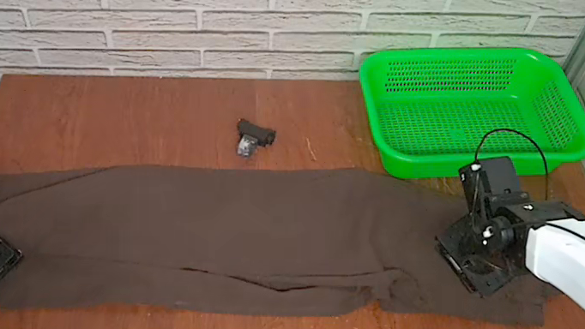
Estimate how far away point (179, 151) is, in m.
1.143
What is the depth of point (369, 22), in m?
1.179
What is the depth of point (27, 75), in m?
1.258
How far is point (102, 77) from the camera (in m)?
1.264
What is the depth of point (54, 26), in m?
1.173
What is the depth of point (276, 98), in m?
1.242
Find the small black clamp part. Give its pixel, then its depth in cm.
(250, 136), 113.8 cm
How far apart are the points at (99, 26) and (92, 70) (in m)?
0.111
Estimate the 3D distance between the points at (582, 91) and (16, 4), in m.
1.109
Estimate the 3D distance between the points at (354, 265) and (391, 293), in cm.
6.8
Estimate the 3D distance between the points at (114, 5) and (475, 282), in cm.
77.0
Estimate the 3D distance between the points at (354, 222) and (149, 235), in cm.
33.8
